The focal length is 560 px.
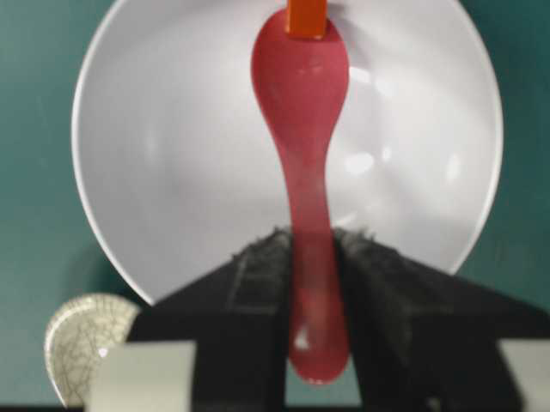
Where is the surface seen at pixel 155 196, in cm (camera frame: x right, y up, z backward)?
(-5.0, 0.7, -23.9)

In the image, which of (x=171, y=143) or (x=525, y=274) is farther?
(x=525, y=274)

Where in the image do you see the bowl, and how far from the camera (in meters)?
(155,128), 0.236 meters

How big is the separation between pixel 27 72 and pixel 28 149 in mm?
37

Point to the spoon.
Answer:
(302, 103)

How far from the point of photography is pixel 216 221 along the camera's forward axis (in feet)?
0.850

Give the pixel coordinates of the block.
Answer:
(307, 16)

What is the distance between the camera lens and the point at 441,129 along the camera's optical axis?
22.2cm

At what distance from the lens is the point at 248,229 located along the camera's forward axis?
0.873 ft

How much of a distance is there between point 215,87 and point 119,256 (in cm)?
8.4

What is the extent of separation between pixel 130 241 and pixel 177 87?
2.67 inches

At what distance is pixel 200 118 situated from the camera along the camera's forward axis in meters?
0.250

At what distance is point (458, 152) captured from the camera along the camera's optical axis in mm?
214

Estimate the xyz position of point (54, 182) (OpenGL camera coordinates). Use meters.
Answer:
(-0.109, 0.016, -0.280)

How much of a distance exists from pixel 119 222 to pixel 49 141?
3.16 inches

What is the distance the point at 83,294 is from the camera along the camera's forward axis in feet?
0.979

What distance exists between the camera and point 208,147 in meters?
0.255

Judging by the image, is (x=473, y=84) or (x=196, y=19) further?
(x=196, y=19)

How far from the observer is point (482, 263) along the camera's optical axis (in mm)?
285

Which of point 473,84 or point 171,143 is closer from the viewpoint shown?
point 473,84
